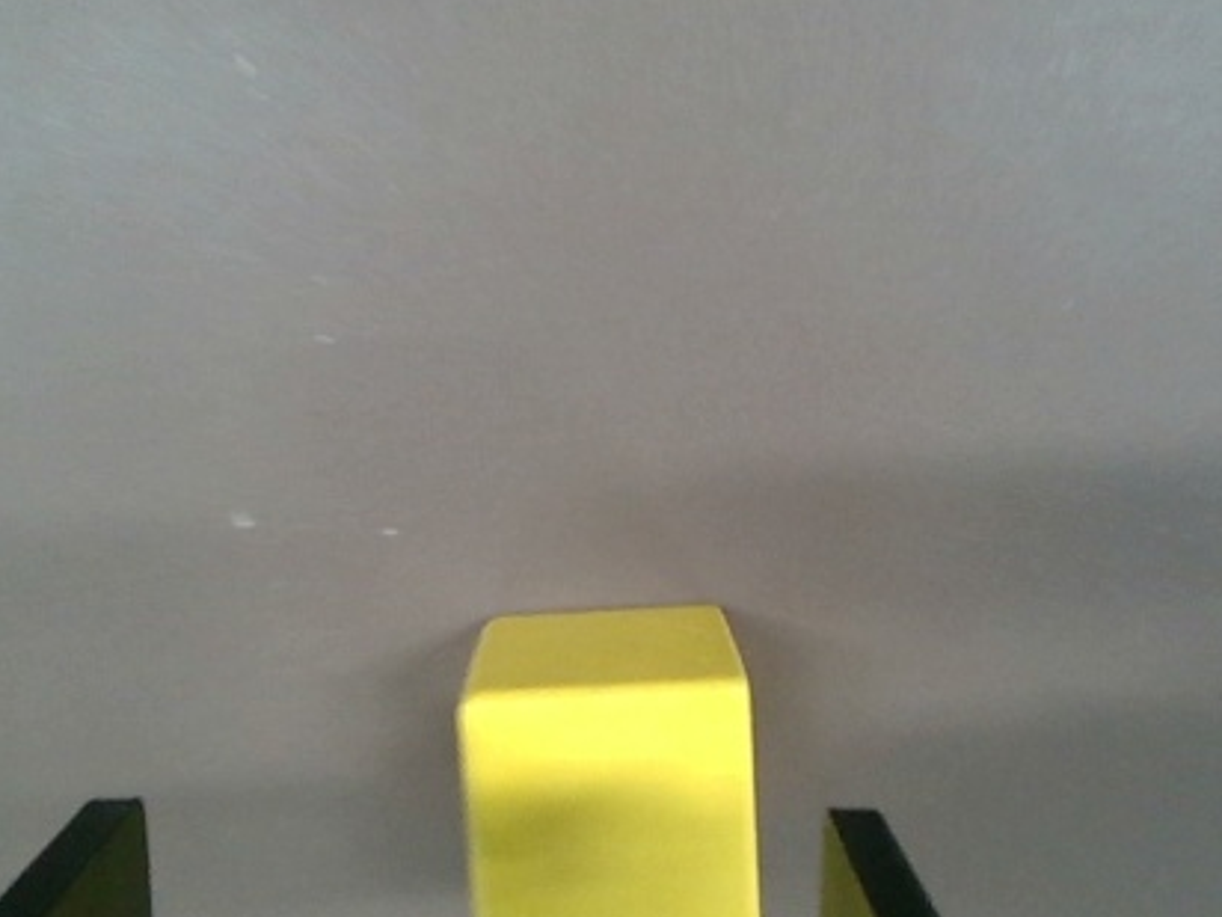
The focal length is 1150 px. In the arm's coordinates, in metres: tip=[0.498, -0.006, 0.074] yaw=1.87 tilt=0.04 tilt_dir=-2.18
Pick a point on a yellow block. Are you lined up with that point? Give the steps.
Yellow block: pixel (606, 743)
Where the gripper would land: (505, 780)
Error right in the image: about 0.017 m
Error up in the image: about 0.006 m
Image right, in the arm's axes = (cos(yaw), sin(yaw)) = (cos(1.87), sin(1.87)) = (-0.295, 0.956)
Image up, in the arm's axes = (-sin(yaw), cos(yaw)) = (-0.956, -0.295)
Move = error right * image right + error up * image up = 0.017 * (-0.295, 0.956) + 0.006 * (-0.956, -0.295) = (-0.011, 0.014) m
Goal = tip + move = (0.498, -0.006) + (-0.011, 0.014) = (0.487, 0.008) m
Length of the move = sqrt((-0.011)^2 + 0.014^2) = 0.018 m
Lined up (within 0.02 m)? 0.018 < 0.02, so yes
